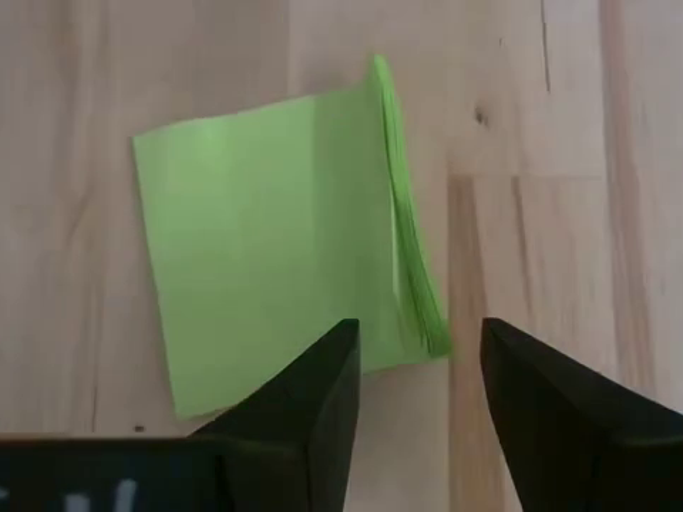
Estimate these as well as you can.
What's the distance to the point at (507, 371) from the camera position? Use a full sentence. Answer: In camera coordinates, the point at (507, 371) has a depth of 8.4 centimetres.
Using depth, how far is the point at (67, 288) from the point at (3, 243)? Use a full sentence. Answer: Taking depth into account, the point at (67, 288) and the point at (3, 243) are 2.1 centimetres apart.
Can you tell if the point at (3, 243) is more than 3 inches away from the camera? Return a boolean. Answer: True
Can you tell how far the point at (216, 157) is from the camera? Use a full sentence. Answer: From the lens, the point at (216, 157) is about 12.2 centimetres away.
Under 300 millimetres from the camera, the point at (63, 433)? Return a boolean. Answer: True
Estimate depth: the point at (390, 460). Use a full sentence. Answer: The distance from the camera to the point at (390, 460) is 10.9 centimetres.
